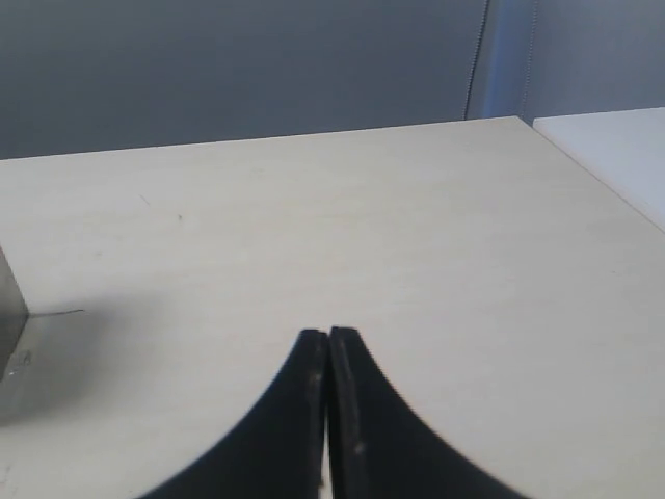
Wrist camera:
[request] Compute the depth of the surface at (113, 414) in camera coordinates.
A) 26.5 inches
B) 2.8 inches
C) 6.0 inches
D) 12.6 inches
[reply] D
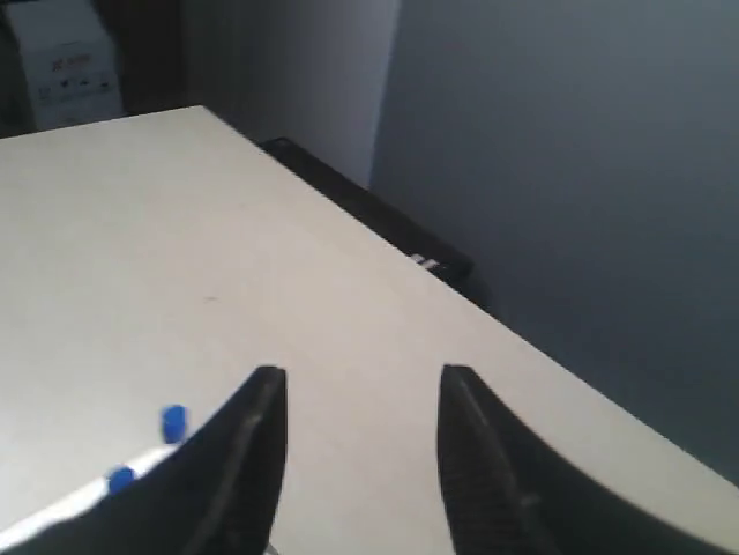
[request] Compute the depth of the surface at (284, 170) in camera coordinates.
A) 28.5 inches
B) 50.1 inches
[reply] A
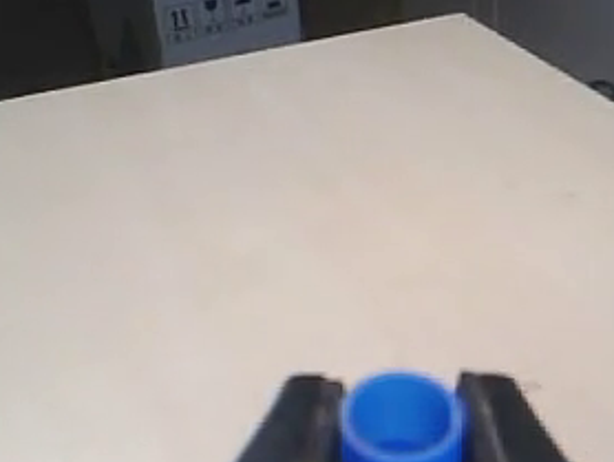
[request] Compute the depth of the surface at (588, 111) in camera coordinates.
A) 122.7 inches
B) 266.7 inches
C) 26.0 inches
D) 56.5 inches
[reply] C
